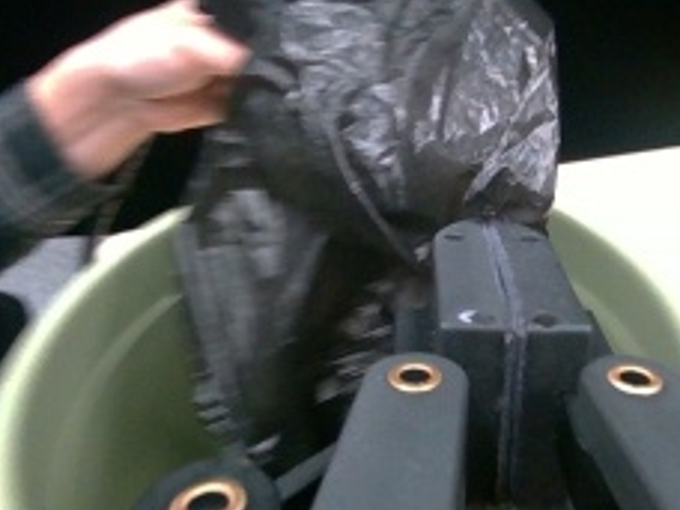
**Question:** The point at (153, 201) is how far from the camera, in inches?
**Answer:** About 56.0in

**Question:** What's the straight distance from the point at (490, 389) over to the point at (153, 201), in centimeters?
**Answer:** About 140.9cm

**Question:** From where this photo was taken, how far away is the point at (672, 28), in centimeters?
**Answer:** About 132.5cm

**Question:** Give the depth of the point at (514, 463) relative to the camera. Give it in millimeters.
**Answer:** About 84mm

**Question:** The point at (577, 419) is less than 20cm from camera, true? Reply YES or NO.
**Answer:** YES

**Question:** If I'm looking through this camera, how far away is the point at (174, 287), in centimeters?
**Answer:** About 27.2cm

